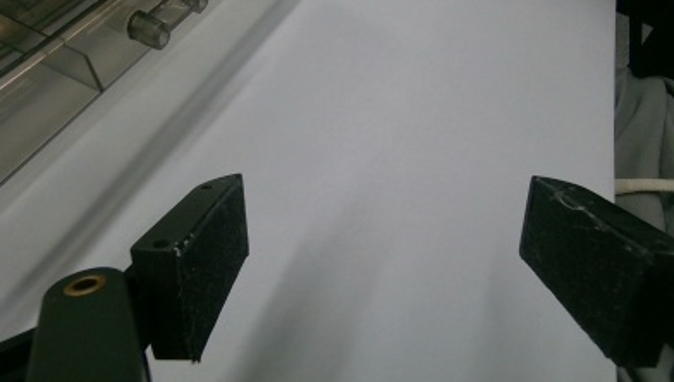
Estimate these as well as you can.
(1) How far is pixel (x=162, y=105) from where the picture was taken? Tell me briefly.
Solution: Its depth is about 17.6 cm.
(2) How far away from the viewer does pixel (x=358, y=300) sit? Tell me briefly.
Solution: It's roughly 14.4 cm from the lens.
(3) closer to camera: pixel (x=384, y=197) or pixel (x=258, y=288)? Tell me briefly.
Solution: I'd say pixel (x=258, y=288).
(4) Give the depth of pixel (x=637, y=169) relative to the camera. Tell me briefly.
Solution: Approximately 27.3 cm.
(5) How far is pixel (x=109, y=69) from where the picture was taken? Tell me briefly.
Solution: The depth is 13.7 cm.
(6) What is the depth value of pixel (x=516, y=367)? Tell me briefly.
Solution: Roughly 14.0 cm from the viewpoint.
